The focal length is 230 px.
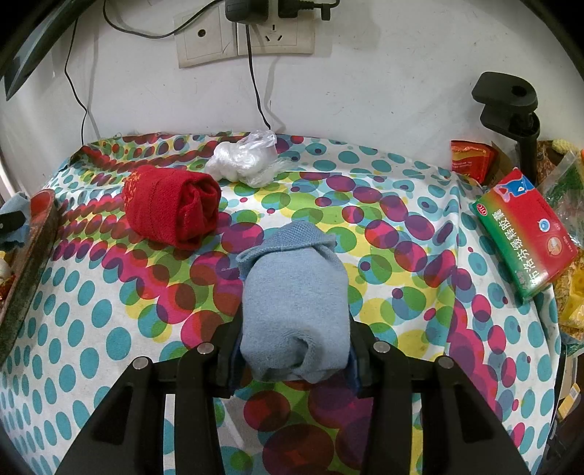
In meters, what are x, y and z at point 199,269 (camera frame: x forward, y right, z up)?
(0.147, -0.064, -0.015)

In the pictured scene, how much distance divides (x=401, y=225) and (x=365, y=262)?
5.4cm

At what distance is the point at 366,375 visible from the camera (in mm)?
66

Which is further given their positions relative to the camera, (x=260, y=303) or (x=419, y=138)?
(x=419, y=138)

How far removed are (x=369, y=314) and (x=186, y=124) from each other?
326 millimetres

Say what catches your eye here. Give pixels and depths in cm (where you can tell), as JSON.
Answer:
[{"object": "rolled light-blue cloth", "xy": [294, 303], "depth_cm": 8.2}, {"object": "dotted tablecloth", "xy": [110, 314], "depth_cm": 12.1}, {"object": "crumpled clear plastic bag", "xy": [245, 159]}, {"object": "black clamp stand", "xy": [511, 106]}, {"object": "red-green box", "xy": [526, 234]}, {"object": "rolled red cloth", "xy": [172, 206], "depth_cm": 12.8}]

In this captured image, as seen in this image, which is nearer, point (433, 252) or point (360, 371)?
point (360, 371)

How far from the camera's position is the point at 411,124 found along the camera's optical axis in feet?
0.708

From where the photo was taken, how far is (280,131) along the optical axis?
0.261 meters

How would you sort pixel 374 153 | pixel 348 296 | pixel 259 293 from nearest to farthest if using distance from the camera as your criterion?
pixel 259 293
pixel 348 296
pixel 374 153

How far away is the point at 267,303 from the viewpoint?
0.084 metres

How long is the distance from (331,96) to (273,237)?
204 mm

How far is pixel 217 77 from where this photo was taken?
8.16 inches

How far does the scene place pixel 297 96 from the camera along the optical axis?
221 millimetres

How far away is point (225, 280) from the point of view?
0.142m

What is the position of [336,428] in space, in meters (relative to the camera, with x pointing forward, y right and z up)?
(0.085, 0.023, -0.091)

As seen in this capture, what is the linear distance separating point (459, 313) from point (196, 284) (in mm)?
183

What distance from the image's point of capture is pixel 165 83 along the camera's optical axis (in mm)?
211
